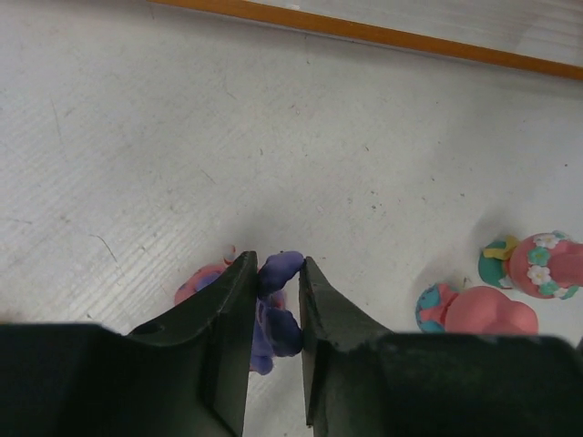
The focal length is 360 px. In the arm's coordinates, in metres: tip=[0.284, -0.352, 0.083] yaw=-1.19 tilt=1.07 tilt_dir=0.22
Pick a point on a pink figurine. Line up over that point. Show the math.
Pink figurine: pixel (541, 264)
Where the gripper would land: (277, 263)
Gap right in the picture ~ 0.161 m
Gap up in the picture ~ 0.003 m
Picture right, in the arm's axes = (cos(yaw), sin(yaw)) = (cos(-1.19), sin(-1.19)) = (0.372, -0.928)
Picture up, in the arm's axes = (-sin(yaw), cos(yaw)) = (0.928, 0.372)
Move = gap right * picture right + gap up * picture up = 0.161 * (0.372, -0.928) + 0.003 * (0.928, 0.372) = (0.063, -0.148) m
Target = tip + move = (0.284, -0.352) + (0.063, -0.148) = (0.347, -0.500) m
Distance to move = sqrt(0.063**2 + (-0.148)**2) = 0.161 m
Lined up already (within 0.02 m)? 0.161 >= 0.02, so no
